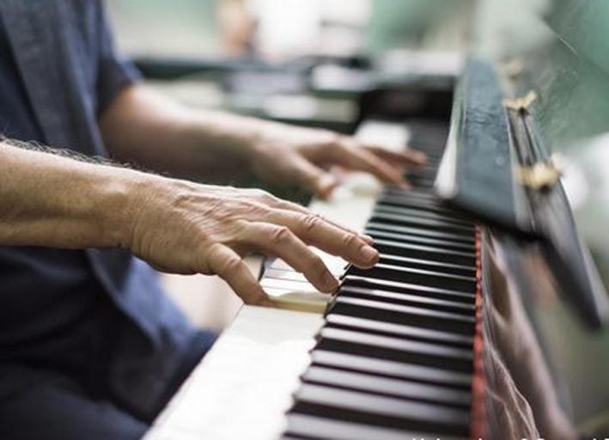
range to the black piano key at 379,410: 57.5 centimetres.
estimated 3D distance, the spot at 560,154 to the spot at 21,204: 34.7 centimetres.
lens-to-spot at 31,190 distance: 67.4 centimetres.
